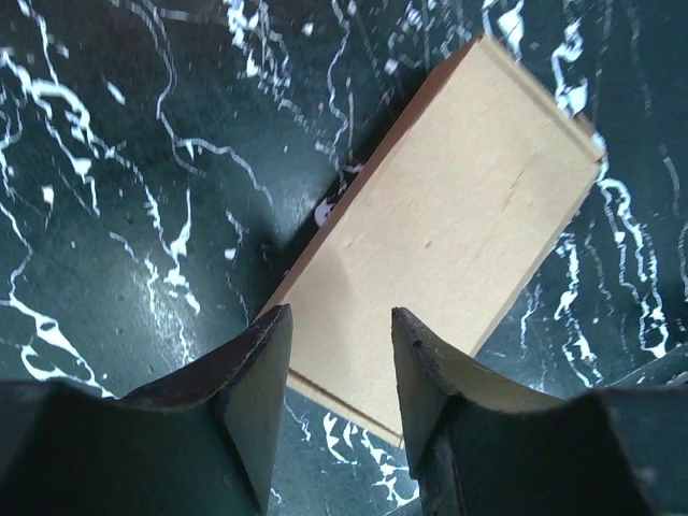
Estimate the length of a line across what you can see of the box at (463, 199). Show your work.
Real span ≈ 18.3 cm
Endpoints: (319, 402), (543, 88)
Span in the image = √((543 - 319)² + (402 - 88)²) = 386 px
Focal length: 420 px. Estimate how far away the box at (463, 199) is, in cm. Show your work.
Depth = focal length · real span / span in the image = 420 · 18.3 / 386 = 19.9 cm
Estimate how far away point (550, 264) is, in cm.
27.4
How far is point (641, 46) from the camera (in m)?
0.27
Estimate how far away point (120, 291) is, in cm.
21.6
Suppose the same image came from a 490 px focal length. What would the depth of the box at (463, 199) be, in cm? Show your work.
Depth = focal length · real span / span in the image = 490 · 18.3 / 386 = 23.2 cm
